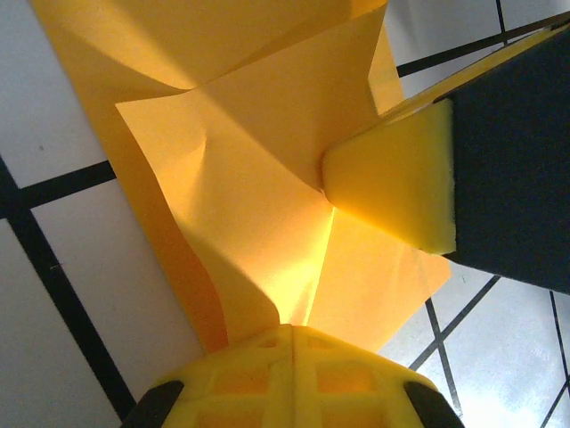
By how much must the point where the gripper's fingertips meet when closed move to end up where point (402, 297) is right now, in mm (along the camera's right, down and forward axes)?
(40, -6, 30)

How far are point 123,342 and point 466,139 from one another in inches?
3.19

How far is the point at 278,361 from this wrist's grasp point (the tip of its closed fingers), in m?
0.02

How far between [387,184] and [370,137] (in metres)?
0.01

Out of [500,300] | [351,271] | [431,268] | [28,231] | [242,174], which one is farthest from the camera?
[500,300]

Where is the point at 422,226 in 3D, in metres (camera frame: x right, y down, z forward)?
(0.031, 0.002, 0.077)

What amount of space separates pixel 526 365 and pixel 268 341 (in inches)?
6.65

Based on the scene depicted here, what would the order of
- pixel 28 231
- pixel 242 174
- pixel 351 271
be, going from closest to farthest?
pixel 28 231 → pixel 242 174 → pixel 351 271

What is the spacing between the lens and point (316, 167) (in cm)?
10.0

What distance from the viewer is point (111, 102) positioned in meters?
0.07

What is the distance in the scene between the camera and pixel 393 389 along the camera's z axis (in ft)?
0.20

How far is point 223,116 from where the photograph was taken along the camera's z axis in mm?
85

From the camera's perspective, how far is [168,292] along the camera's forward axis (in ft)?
0.26

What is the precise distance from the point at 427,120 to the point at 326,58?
0.04 m

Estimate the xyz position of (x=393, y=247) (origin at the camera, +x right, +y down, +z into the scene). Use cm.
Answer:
(3.8, 1.1, 12.0)

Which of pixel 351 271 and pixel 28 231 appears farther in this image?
pixel 351 271

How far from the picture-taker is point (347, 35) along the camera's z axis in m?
0.10

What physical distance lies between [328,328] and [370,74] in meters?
0.08

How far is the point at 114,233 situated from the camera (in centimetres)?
7.2

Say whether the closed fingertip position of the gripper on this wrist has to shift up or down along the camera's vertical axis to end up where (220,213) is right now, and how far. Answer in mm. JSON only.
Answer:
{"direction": "up", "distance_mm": 35}

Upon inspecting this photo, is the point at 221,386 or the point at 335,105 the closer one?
the point at 221,386

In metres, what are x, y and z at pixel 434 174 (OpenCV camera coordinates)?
(0.031, -0.009, 0.072)

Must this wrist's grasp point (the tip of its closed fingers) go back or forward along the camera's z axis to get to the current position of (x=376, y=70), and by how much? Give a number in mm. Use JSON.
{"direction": "forward", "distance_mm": 21}

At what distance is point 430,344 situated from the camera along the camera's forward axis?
13.3 cm

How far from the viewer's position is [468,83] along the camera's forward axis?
67 mm

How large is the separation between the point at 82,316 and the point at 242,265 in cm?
3.6

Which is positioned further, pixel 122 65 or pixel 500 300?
pixel 500 300
